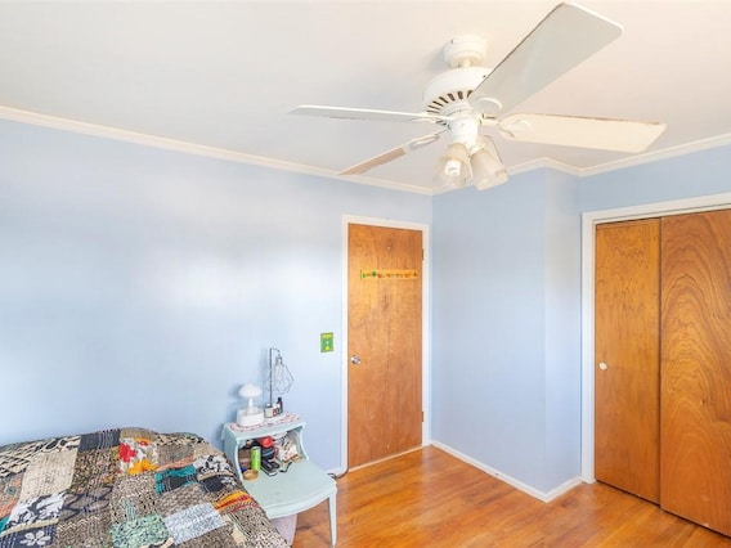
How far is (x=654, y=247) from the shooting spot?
2533 mm

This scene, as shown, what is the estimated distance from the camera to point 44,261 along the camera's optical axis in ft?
6.64

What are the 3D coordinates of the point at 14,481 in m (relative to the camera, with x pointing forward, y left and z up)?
(1.56, 1.40, -0.83)

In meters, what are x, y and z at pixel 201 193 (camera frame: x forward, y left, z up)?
(2.46, 1.04, 0.51)

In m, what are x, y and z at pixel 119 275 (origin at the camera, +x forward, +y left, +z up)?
(2.20, 1.40, -0.01)

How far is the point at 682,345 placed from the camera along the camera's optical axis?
2.39 metres

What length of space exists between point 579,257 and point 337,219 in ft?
6.12

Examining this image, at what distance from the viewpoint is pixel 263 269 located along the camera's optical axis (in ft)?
8.77

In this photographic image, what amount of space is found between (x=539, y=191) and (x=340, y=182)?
146cm

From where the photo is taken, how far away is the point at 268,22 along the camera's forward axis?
126cm

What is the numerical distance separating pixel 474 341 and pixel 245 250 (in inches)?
76.3

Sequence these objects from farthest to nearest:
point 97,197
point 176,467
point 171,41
point 97,197 → point 176,467 → point 171,41

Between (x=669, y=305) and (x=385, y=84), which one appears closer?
(x=385, y=84)

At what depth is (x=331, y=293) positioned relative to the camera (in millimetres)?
2982

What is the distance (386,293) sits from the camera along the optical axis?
10.8ft

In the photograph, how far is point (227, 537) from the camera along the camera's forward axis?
4.37 feet

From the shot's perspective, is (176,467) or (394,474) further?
(394,474)

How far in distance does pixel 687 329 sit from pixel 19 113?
12.9 feet

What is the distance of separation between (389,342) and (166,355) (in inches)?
66.8

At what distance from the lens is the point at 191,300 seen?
2.41 metres

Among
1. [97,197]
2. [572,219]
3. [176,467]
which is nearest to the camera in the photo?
[176,467]

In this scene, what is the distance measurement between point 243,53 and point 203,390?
6.37 ft

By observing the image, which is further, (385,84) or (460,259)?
(460,259)
